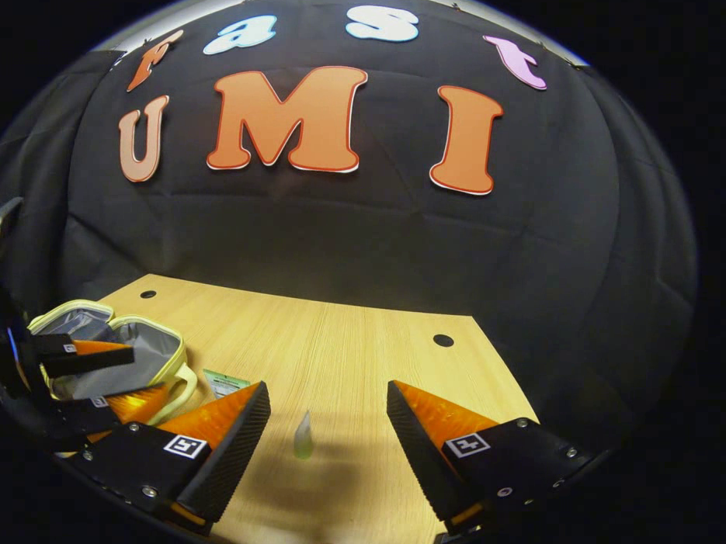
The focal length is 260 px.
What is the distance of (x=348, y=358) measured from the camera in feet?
1.52

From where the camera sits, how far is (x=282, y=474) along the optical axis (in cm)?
20.4

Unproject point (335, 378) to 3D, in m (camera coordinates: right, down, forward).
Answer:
(-0.043, 0.207, 0.405)

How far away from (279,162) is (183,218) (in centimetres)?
32.3

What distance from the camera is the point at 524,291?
0.64m

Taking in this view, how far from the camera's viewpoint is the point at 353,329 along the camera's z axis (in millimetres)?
565

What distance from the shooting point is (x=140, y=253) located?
0.61 m

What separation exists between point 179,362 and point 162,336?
81 mm

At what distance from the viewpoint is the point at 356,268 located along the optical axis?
620 mm

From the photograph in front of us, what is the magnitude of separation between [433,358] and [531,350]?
1.785 ft

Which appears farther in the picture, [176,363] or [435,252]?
[435,252]

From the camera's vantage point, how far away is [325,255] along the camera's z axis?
605mm

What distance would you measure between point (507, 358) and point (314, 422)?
0.76 m

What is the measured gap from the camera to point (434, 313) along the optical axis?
2.271ft

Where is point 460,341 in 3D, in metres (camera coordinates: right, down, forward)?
(0.248, 0.184, 0.581)

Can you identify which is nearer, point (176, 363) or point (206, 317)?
point (176, 363)

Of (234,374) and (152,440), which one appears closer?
(152,440)

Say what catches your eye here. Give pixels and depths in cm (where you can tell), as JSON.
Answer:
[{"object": "green tube", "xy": [303, 440]}, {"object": "sachet", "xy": [224, 382]}, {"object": "suitcase", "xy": [152, 348], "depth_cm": 31.8}]
